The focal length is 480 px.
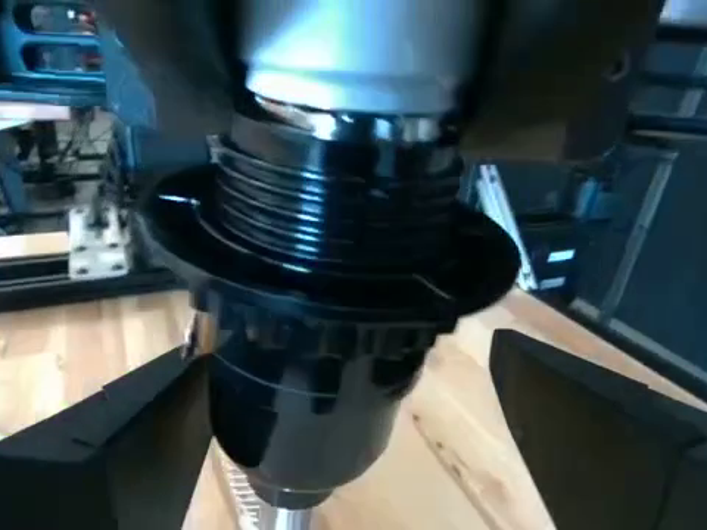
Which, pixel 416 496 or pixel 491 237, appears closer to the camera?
pixel 491 237

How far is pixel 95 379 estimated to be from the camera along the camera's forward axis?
0.326 metres

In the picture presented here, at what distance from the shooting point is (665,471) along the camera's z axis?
6.3cm

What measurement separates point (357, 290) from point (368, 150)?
2.0 cm

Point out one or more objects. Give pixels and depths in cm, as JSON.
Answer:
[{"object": "black socket", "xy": [326, 339], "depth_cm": 7.0}]

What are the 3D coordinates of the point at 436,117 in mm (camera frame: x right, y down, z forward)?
(11, -21, 68)

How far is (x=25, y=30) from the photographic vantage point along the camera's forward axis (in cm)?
10.4

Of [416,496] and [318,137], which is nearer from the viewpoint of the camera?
[318,137]

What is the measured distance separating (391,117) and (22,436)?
2.48 inches

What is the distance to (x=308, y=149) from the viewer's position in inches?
2.64

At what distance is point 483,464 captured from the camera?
300mm

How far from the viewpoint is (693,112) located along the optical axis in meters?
0.116

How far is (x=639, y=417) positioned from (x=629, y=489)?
0.034 ft

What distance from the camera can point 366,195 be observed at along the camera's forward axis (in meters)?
0.069

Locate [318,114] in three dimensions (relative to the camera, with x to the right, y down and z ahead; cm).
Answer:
(-0.5, -2.1, 6.5)

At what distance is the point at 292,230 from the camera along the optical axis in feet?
0.233

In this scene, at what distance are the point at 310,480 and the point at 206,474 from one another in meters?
0.207

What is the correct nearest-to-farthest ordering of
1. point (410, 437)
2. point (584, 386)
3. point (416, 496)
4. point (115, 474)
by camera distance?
point (115, 474), point (584, 386), point (416, 496), point (410, 437)
